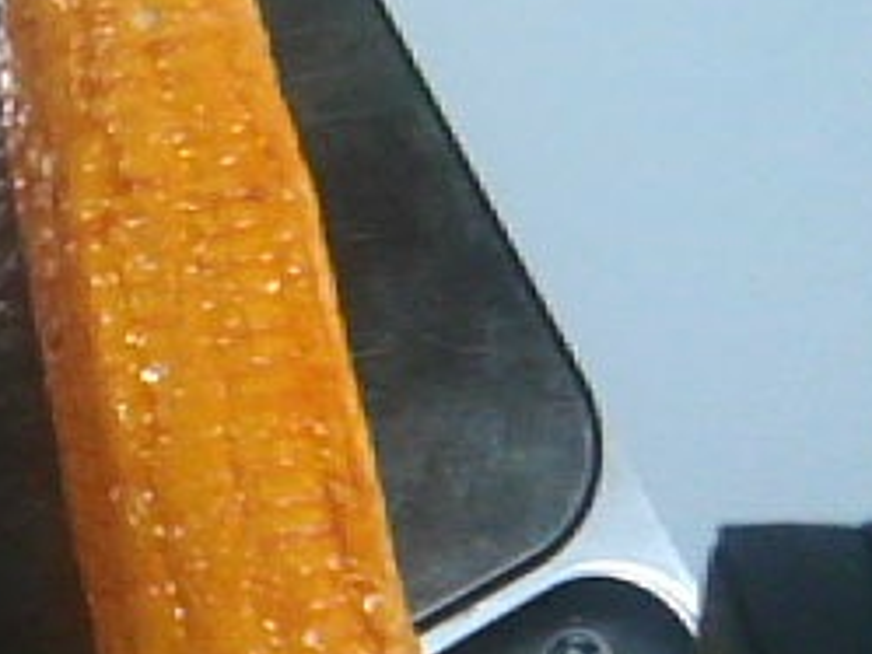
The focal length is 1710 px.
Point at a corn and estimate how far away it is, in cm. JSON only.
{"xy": [222, 484], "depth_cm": 20.1}
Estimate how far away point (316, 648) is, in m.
0.20
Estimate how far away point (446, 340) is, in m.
0.26
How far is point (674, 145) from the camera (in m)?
0.32
